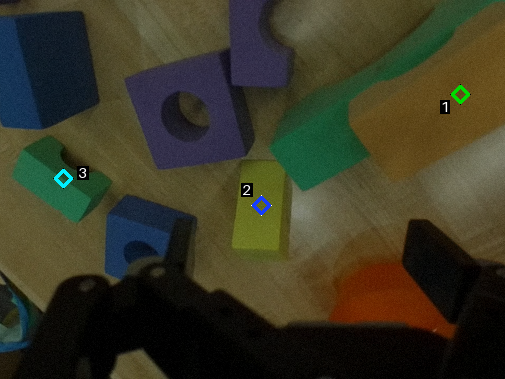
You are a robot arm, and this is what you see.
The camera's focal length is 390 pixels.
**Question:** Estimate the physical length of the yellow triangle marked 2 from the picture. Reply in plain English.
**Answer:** Around 0.083 m, longest side.

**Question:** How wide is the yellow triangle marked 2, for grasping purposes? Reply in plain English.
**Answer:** Around 0.046 m across.

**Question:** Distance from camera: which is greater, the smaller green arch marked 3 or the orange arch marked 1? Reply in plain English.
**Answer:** The smaller green arch is further away.

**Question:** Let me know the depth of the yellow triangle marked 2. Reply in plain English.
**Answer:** Close to 0.308 m.

